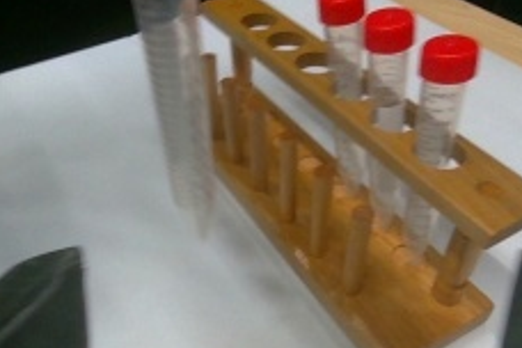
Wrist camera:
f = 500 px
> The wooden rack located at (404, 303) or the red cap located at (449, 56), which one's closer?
the red cap
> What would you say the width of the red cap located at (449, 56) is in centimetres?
1.9 centimetres
